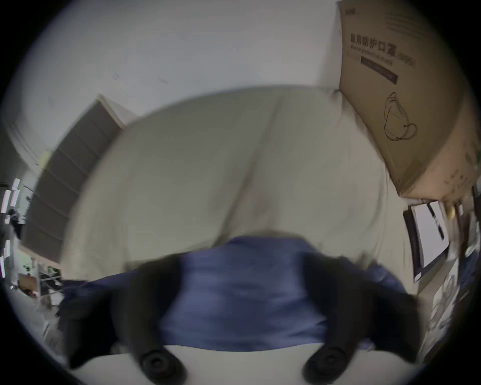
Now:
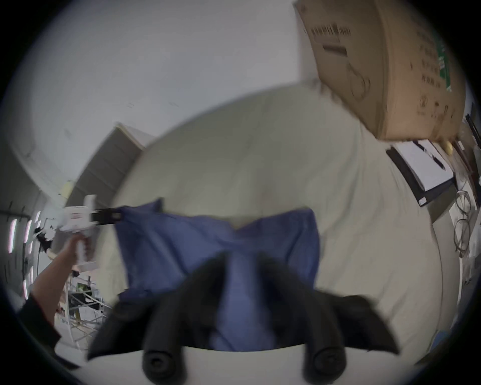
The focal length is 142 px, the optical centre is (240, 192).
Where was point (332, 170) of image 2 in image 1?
[351, 235]
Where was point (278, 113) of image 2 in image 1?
[293, 125]
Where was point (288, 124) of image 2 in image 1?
[306, 148]
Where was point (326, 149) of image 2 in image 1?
[349, 201]
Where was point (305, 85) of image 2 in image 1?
[324, 93]
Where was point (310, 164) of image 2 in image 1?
[329, 221]
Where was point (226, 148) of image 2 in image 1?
[219, 162]
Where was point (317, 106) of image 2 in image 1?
[341, 130]
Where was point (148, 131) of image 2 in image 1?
[131, 109]
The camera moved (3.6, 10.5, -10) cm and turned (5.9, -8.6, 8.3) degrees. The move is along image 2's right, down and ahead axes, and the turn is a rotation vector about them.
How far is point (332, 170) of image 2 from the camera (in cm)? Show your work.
Match in image 1: (351, 235)
Lens distortion: too large to triangulate
Depth by eye ≈ 25.0 cm
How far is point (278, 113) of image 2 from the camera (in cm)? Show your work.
Match in image 1: (293, 125)
Lens distortion: too large to triangulate
Depth by eye ≈ 42.8 cm
